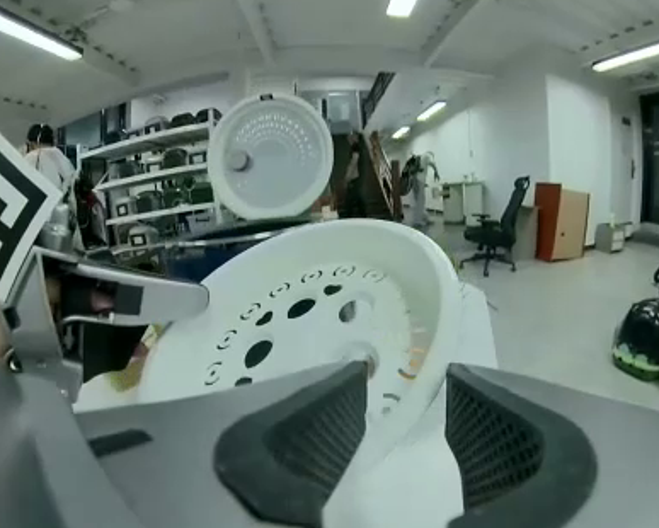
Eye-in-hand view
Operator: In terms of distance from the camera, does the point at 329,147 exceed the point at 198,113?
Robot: No
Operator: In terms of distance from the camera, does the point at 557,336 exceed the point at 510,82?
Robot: No
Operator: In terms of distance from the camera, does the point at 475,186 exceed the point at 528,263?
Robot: Yes
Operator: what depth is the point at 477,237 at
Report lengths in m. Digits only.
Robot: 2.56
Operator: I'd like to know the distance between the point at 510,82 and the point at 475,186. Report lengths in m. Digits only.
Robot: 1.68
